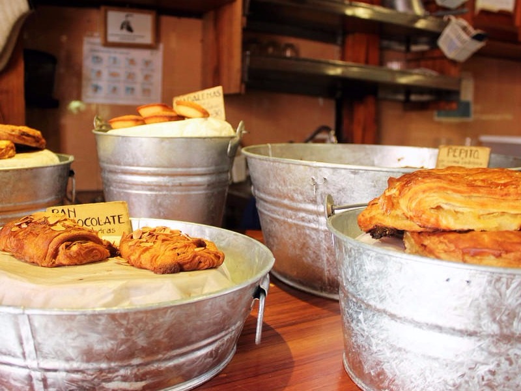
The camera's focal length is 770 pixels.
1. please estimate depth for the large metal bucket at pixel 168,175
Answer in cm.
138.7 centimetres
